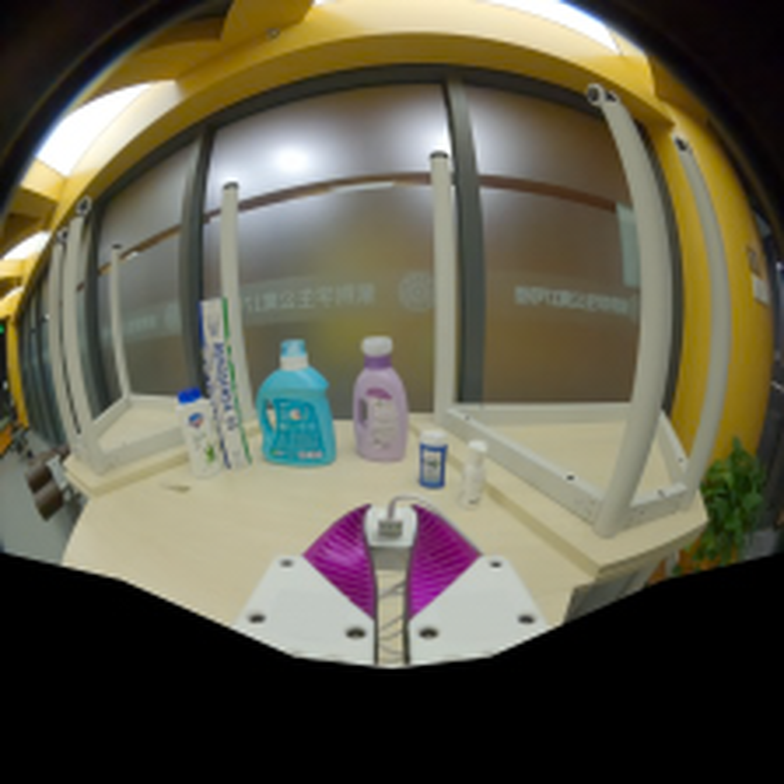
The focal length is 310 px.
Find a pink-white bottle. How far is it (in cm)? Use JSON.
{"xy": [379, 393], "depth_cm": 63.9}
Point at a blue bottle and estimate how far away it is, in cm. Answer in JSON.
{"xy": [302, 432], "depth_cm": 64.5}
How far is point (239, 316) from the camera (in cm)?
78.2
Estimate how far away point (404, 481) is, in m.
0.609
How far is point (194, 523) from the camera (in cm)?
44.4
